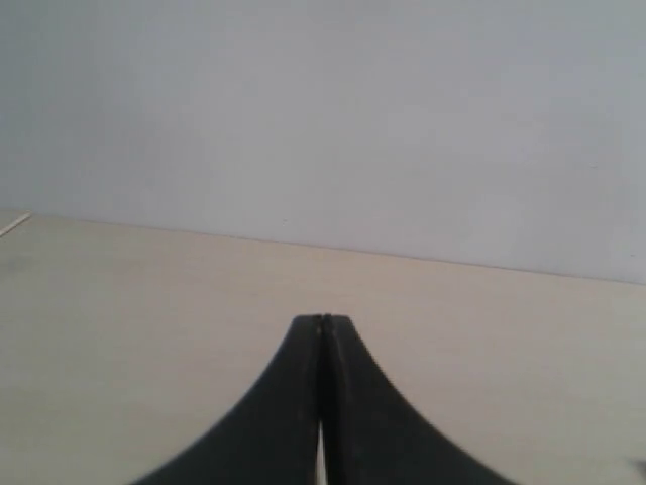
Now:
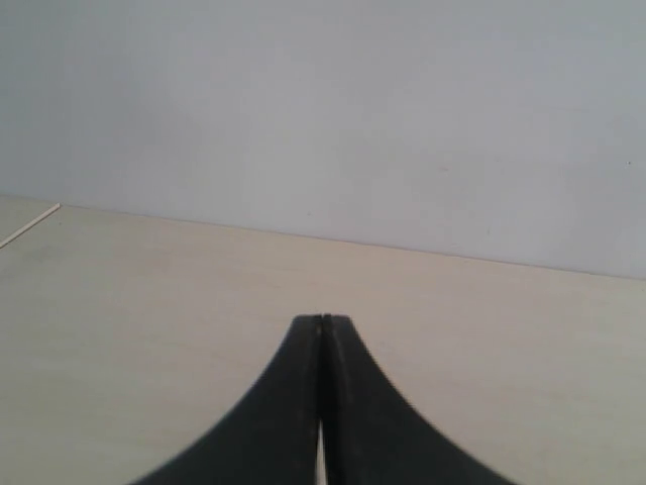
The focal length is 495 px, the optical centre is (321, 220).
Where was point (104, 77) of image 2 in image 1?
[70, 85]
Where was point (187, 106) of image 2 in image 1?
[156, 114]
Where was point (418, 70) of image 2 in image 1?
[387, 78]
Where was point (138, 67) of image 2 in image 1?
[106, 74]
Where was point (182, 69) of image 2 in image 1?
[151, 76]
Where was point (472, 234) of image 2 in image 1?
[443, 239]
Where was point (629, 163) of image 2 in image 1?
[591, 167]
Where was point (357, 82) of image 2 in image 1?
[328, 90]
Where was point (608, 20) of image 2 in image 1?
[569, 30]
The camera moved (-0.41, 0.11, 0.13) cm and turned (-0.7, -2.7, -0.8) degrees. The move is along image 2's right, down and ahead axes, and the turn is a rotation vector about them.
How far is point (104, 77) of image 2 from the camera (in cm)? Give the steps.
Same point in image 1: (70, 85)
Lens distortion: small
Corrected for the turn = (70, 85) rotated by (0.7, 2.7, 0.8) degrees = (100, 78)
Parallax in x = 100 − 104 = -4 px, too small to triangulate
Estimated depth ≈ 61.0 cm
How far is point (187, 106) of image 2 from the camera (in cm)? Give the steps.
Same point in image 1: (156, 114)
Lens distortion: small
Corrected for the turn = (156, 114) rotated by (0.7, 2.7, 0.8) degrees = (183, 107)
Parallax in x = 183 − 187 = -4 px, too small to triangulate
Estimated depth ≈ 61.7 cm
